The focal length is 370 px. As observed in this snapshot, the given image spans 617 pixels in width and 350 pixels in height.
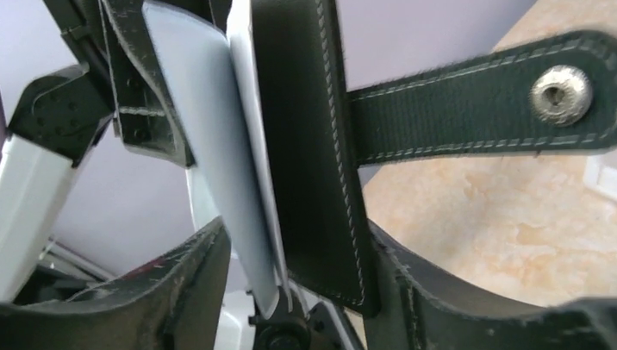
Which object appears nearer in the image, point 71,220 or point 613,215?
point 613,215

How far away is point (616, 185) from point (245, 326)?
0.404 metres

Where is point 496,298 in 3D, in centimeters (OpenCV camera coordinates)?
(3.6, 2.4, 7.2)

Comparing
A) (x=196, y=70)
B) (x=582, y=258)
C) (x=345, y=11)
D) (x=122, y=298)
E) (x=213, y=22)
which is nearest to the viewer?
(x=122, y=298)

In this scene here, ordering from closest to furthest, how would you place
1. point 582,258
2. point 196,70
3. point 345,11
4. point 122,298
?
point 122,298 < point 196,70 < point 582,258 < point 345,11

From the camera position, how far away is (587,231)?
38.6 centimetres

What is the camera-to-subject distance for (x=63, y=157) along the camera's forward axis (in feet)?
1.014

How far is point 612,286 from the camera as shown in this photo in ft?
1.119

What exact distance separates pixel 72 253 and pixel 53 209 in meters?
0.411

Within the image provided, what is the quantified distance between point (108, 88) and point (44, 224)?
0.146 m

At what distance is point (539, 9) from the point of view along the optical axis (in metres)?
0.669

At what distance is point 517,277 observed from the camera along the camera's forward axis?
1.340ft

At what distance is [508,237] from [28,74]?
2.364 feet

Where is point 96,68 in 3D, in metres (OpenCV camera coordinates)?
(-0.168, -0.084, 0.289)

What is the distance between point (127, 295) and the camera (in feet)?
0.235

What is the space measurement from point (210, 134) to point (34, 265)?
364 mm

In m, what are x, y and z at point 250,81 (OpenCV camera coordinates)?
(-0.016, -0.026, 0.103)

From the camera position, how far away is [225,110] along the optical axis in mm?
105

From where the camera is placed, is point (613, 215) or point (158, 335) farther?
point (613, 215)

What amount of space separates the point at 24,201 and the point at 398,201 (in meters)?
0.504

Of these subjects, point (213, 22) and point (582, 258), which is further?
point (582, 258)

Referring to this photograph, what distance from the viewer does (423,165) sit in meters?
0.636

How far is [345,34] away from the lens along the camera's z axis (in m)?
0.677
